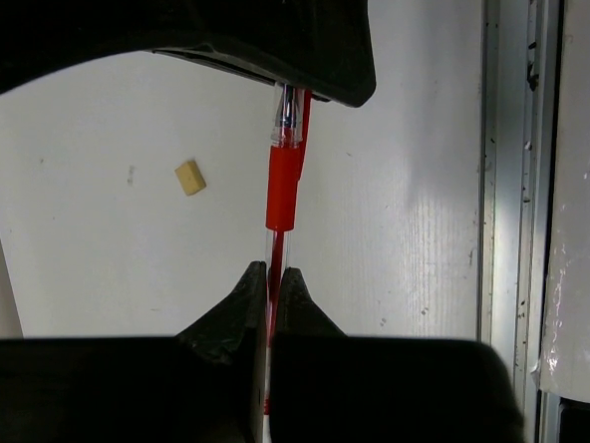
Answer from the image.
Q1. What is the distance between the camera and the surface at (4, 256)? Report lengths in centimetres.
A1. Maybe 63.0 centimetres.

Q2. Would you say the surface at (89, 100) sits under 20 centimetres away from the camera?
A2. no

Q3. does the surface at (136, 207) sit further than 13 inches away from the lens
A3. yes

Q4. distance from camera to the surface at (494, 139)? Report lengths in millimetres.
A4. It's roughly 315 millimetres from the lens.

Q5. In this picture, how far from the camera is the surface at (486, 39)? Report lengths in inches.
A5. It's 11.9 inches away.

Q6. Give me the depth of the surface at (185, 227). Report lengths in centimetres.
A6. Roughly 45.7 centimetres.

